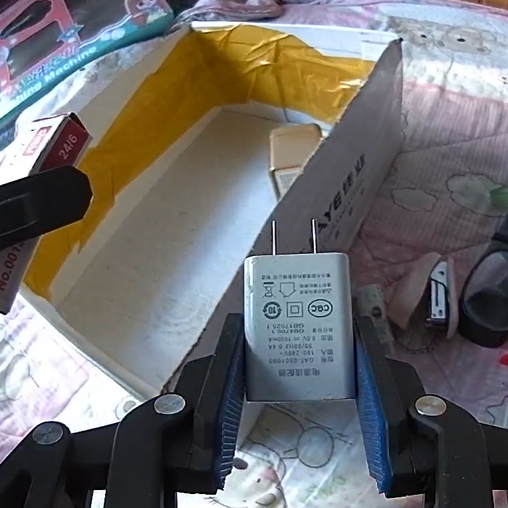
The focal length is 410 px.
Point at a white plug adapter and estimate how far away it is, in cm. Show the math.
Position in the image: (298, 297)
Edges: (297, 254), (301, 400)
Size in the image = √((301 - 297)² + (400 - 254)²) = 146 px
Actual size ≈ 4.0 cm
Depth = focal length · actual size / size in the image = 410 · 4.0 / 146 = 11.2 cm
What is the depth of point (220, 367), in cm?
9.2
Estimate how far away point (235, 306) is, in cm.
17.9
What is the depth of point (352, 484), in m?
0.21
